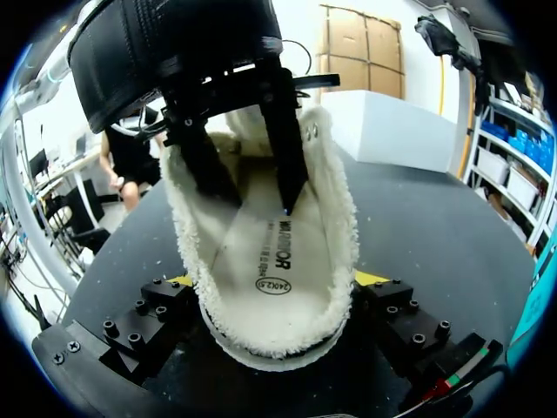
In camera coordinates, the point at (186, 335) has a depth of 61 millimeters.
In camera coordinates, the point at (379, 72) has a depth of 1033 millimeters.
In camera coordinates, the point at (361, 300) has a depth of 74 millimeters.
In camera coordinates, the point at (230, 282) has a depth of 92 millimeters.
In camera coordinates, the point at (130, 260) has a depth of 120 millimeters.
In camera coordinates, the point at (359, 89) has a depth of 1121 millimeters.
